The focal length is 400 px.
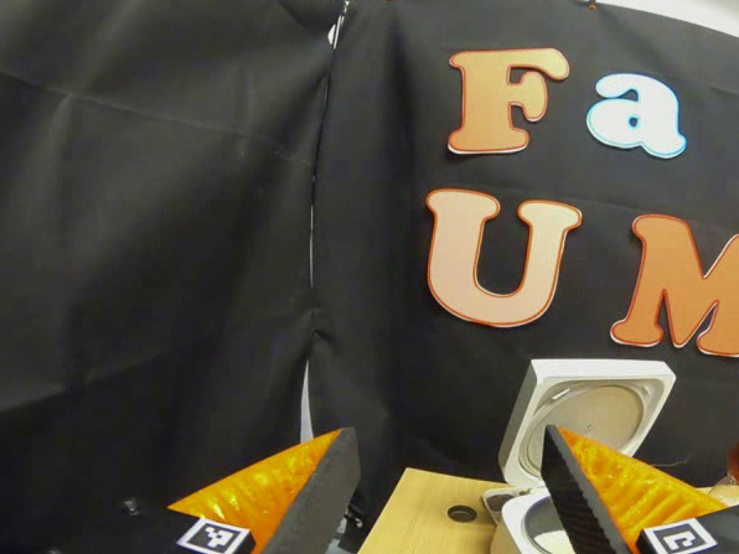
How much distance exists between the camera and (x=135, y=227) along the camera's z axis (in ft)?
1.64

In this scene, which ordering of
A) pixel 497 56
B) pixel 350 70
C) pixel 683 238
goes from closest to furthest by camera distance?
pixel 683 238, pixel 497 56, pixel 350 70

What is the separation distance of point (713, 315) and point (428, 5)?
1.14 m

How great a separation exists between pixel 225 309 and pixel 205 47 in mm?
531

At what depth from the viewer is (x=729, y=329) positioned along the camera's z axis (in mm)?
580

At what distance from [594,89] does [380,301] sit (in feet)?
2.51

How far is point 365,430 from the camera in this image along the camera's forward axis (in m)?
0.99

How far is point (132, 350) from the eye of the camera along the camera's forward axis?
1.659ft

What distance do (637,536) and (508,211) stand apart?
795mm

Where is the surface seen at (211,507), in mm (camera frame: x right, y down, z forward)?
(-50, 74, 91)

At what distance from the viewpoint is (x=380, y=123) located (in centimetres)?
90.5

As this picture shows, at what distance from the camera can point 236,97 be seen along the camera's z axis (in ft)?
2.11

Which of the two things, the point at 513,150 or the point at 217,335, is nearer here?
the point at 217,335

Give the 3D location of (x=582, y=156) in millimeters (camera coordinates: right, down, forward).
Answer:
(438, -294, 714)

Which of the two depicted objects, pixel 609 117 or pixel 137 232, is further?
pixel 609 117

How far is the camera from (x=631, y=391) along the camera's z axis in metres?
0.43

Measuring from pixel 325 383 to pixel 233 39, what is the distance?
912mm

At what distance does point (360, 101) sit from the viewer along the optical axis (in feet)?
3.00

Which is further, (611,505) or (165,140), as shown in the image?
(165,140)

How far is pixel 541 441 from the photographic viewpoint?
1.480ft

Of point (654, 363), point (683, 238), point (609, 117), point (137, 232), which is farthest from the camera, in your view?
point (609, 117)

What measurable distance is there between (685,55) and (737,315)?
73.0 centimetres

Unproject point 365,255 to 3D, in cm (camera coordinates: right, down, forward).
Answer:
(-1.1, -5.6, 94.3)
